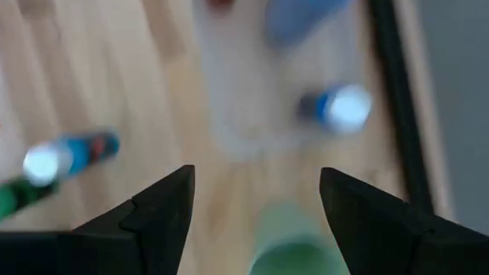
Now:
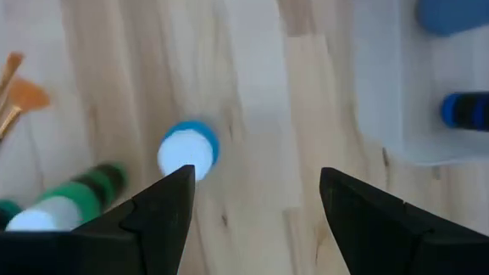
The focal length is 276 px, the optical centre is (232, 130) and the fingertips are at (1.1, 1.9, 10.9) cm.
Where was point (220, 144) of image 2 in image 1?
[119, 146]
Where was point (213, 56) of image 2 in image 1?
[108, 83]
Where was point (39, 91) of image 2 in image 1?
out of view
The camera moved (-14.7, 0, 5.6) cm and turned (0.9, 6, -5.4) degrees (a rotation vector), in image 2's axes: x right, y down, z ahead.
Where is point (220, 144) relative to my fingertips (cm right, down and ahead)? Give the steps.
In image 1: (119, 146)
Lens distortion: small
With the camera's turn undone = (119, 146) rotated by (-0.9, -6, 5.4) degrees = (82, 139)
Disparity in x = 82 - 220 = -138 px
Pixels from centre = 82 - 232 = -150 px
Depth = (focal length × move right - pixels from centre × move ahead) / disparity = (276 × (-14.7) - (-150) × 5.6) / (-138) = (-4057.2 - (-840)) / (-138) = -3217.2 / (-138) = 23.3 cm
Right of the camera = (x - centre x) × depth / focal length = (220 - 232) × 23.3 / 276 = -1.0 cm
Down from the camera = (y - centre y) × depth / focal length = (144 - 130) × 23.3 / 276 = 1.2 cm
Offset = (right, down, depth) - fingertips = (-1.0, 1.2, 23.3) - (1.1, 1.9, 10.9) = (-2.1, -0.7, 12.4) cm
Between the fingers? no
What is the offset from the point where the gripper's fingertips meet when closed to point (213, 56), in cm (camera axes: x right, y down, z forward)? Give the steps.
In image 1: (108, 83)
Lens distortion: small
With the camera's turn undone = (108, 83) rotated by (-0.9, -6, 5.4) degrees = (77, 72)
Disparity in x = 77 - 213 = -136 px
Pixels from centre = 77 - 232 = -155 px
Depth = (focal length × move right - pixels from centre × move ahead) / disparity = (276 × (-14.7) - (-155) × 5.6) / (-136) = (-4057.2 - (-868)) / (-136) = -3189.2 / (-136) = 23.4 cm
Right of the camera = (x - centre x) × depth / focal length = (213 - 232) × 23.4 / 276 = -1.6 cm
Down from the camera = (y - centre y) × depth / focal length = (56 - 130) × 23.4 / 276 = -6.3 cm
Offset = (right, down, depth) - fingertips = (-1.6, -6.3, 23.4) - (1.1, 1.9, 10.9) = (-2.7, -8.2, 12.5) cm
Between the fingers? no
